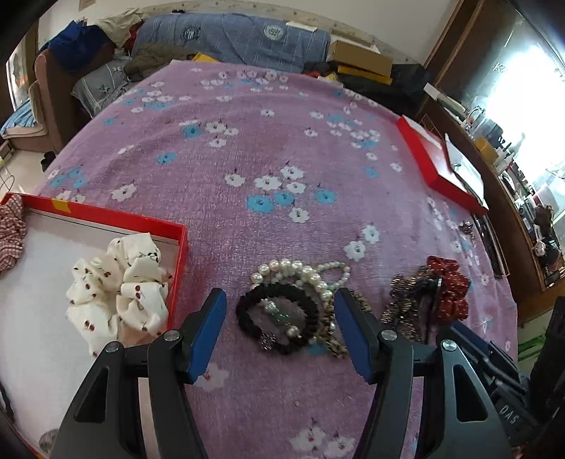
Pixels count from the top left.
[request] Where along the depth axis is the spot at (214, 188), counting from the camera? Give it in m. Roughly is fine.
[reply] 0.20 meters
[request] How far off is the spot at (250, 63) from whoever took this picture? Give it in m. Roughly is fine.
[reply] 1.04 meters
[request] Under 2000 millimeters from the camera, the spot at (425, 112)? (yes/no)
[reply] yes
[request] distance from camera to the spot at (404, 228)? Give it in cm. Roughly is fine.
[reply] 25 centimeters
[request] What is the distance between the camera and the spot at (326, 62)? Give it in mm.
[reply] 966 millimeters
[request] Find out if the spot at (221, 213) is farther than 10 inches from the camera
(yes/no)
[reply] no
